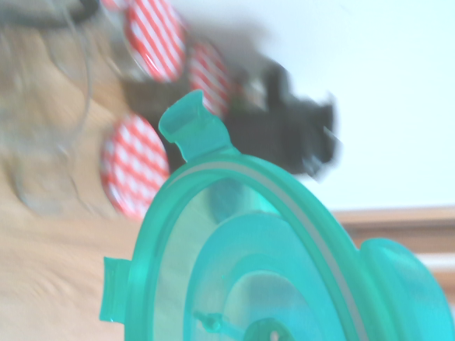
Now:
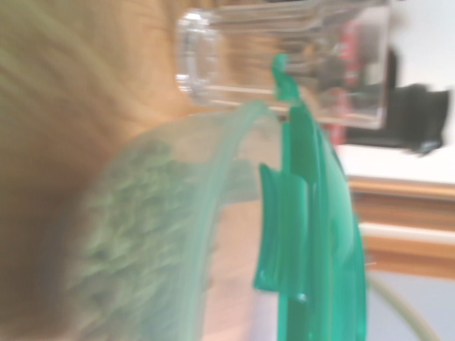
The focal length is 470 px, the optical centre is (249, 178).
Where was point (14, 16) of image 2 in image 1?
out of view
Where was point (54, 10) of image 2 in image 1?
out of view
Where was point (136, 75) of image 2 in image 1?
out of view
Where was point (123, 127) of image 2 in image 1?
out of view
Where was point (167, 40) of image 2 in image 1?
out of view
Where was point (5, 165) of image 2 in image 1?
out of view
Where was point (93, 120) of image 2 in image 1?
out of view
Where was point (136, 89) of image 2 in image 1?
out of view
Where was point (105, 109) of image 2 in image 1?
out of view
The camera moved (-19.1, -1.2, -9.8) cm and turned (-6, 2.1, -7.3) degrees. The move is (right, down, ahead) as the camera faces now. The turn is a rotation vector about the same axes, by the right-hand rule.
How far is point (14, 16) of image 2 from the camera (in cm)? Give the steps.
In image 1: out of view, so can't triangulate
Depth by eye ≈ 19.0 cm
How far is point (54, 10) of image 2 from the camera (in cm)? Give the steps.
In image 1: out of view, so can't triangulate
Depth by eye ≈ 21.2 cm
